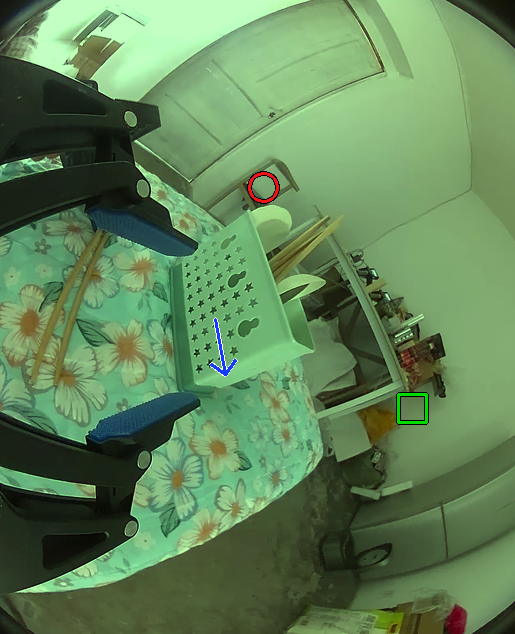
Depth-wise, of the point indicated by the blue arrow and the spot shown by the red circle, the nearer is the point indicated by the blue arrow.
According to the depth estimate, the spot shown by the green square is 1791mm from the camera.
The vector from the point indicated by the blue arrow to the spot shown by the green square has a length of 2201mm.
